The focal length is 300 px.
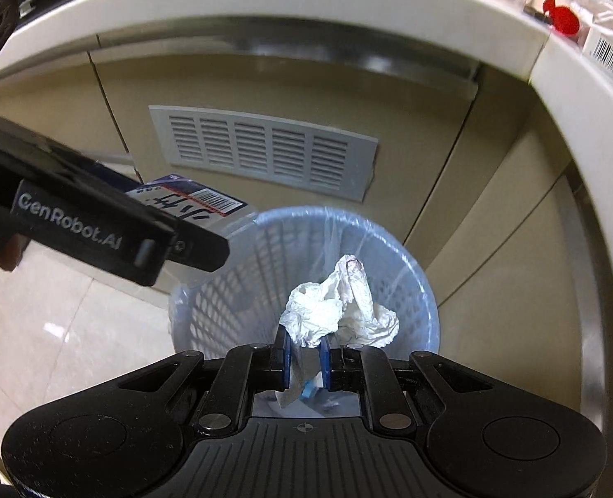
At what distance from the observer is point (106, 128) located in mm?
296

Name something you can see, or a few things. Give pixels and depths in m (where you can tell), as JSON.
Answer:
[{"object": "blue mesh wastebasket", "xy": [388, 262]}, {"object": "crumpled white tissue", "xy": [338, 307], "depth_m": 0.142}]

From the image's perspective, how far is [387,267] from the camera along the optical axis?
0.311 meters

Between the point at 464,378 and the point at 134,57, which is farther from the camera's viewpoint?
the point at 134,57

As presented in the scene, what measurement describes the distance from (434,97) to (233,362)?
0.207m

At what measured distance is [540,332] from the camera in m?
0.119

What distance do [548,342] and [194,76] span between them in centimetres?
30.6

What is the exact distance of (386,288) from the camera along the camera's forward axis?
0.321 meters

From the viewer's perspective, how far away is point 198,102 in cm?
24.6

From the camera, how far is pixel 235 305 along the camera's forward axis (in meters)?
0.349

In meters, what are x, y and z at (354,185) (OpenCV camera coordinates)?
(0.044, -0.059, 0.281)

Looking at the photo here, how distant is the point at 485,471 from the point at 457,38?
0.623 feet

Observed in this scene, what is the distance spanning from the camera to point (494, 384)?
0.063 metres

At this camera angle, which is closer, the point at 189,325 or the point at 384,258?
the point at 189,325

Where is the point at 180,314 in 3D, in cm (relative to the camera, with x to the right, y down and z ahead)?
(-11.3, 5.8, 25.8)

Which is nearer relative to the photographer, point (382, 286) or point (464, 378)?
point (464, 378)

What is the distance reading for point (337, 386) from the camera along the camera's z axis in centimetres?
9.1

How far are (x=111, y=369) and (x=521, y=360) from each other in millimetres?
1010
